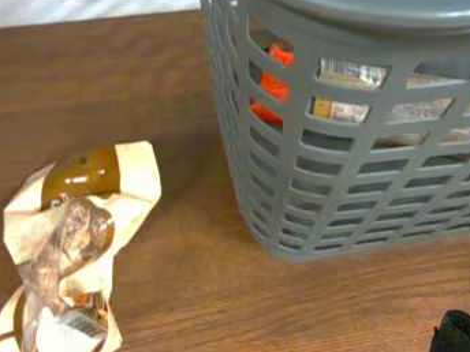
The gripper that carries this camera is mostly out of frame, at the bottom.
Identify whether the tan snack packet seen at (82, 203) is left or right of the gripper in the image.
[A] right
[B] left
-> [B]
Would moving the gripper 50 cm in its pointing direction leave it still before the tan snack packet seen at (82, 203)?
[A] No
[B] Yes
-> [A]
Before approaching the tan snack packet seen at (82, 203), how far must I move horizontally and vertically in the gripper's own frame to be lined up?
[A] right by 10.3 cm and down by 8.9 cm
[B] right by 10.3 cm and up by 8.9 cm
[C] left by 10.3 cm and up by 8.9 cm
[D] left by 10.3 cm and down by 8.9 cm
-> [D]
